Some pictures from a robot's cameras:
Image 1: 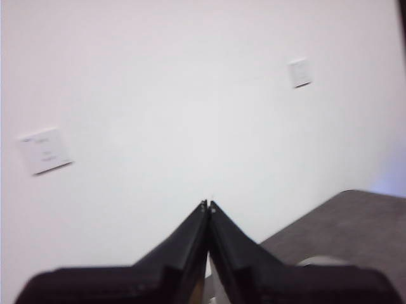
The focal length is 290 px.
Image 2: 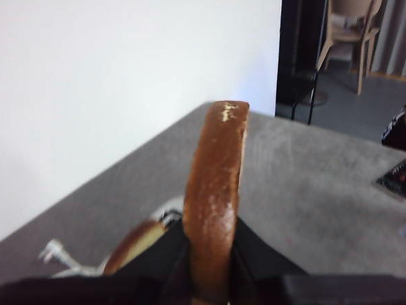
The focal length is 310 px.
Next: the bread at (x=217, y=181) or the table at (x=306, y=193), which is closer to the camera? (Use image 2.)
The bread.
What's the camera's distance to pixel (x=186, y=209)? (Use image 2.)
3.8 inches.
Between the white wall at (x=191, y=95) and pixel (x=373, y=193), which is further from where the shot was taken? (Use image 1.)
Pixel (x=373, y=193).
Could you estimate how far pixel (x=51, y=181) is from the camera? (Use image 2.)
30.8 inches.
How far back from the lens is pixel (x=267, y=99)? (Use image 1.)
39.8 inches.
